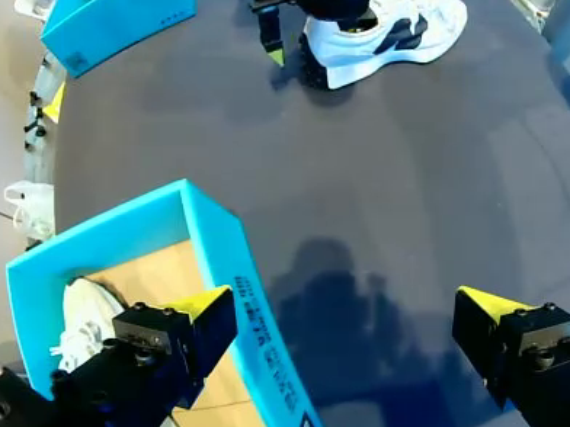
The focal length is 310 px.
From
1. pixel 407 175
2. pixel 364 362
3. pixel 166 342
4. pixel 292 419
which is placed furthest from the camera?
pixel 407 175

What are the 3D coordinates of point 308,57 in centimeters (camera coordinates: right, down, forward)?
(2.6, -20.6, 37.0)

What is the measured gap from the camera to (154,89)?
451mm

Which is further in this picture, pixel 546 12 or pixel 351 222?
pixel 546 12

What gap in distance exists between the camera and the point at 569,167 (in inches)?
12.43

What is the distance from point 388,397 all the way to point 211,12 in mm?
671

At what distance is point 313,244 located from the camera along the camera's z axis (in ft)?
1.168

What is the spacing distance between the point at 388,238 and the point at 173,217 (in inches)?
9.35

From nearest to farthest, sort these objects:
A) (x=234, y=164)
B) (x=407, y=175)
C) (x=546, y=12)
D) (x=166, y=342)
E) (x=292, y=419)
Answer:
(x=166, y=342) < (x=292, y=419) < (x=407, y=175) < (x=234, y=164) < (x=546, y=12)

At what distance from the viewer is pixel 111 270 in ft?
1.256

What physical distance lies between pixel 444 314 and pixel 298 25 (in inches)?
18.97

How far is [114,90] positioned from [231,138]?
0.280m

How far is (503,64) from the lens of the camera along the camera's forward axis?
37.0cm

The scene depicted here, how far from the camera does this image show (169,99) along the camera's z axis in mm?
440

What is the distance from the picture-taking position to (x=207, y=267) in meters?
0.222

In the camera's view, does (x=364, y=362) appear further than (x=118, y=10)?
No

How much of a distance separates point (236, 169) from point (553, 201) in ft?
1.468

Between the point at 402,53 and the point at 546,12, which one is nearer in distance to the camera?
the point at 402,53

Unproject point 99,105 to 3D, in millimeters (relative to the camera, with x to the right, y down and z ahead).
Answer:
(-353, -180, 468)

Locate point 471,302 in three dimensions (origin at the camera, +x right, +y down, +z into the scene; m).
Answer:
(0.061, 0.033, 0.088)

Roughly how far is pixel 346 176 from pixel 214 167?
17.3 centimetres

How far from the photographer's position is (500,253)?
31.4 cm

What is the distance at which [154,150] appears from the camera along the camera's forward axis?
0.421 meters
